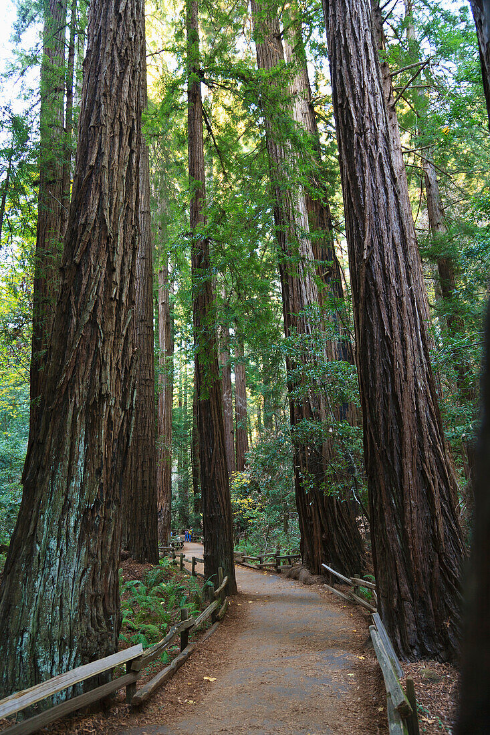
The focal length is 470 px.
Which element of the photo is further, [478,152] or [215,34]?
[478,152]

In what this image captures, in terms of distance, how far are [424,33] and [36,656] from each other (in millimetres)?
11516

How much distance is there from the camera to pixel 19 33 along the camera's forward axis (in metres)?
8.87

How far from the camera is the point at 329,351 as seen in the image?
1238cm

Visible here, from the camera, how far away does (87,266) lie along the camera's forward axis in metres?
4.75

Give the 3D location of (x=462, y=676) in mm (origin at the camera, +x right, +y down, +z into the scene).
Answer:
(230, 326, 491)

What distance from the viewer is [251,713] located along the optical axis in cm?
457

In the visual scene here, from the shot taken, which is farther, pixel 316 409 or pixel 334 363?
pixel 316 409

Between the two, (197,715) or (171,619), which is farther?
(171,619)

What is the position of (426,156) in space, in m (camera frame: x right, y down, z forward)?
(5.46, -6.37, 14.03)

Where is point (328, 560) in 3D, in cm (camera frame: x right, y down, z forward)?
(204, 473, 1139)

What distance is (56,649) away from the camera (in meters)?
3.96

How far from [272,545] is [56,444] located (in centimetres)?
1903

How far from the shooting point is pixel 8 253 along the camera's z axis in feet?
30.3

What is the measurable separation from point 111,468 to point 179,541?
21.7m

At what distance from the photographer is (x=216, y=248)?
977 centimetres

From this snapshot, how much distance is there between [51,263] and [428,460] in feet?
22.6

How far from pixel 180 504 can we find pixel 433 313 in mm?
26269

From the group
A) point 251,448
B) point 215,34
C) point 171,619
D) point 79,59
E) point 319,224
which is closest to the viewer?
point 171,619

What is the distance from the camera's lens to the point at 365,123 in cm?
597

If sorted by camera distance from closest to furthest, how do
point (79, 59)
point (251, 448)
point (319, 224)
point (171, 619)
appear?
point (171, 619) → point (79, 59) → point (319, 224) → point (251, 448)

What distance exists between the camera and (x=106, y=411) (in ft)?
15.2

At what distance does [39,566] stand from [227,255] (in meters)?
6.96
